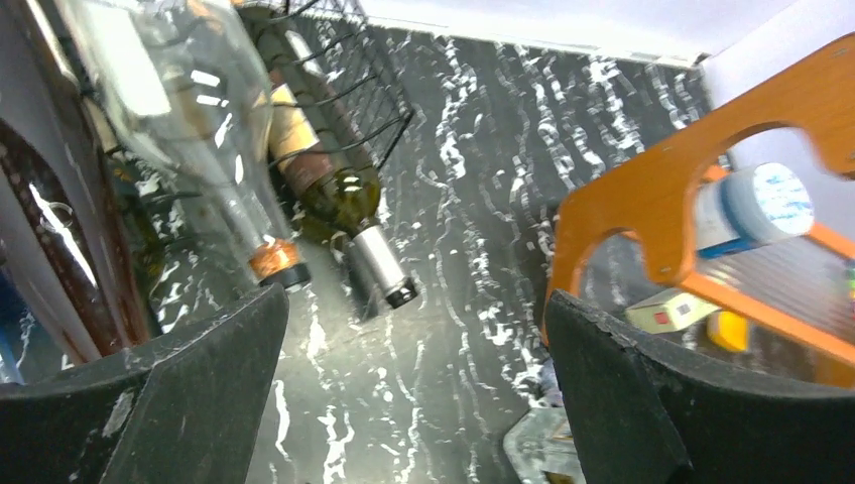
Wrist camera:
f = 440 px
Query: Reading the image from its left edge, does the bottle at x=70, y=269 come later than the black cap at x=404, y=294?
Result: no
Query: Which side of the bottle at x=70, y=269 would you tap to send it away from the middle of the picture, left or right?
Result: right
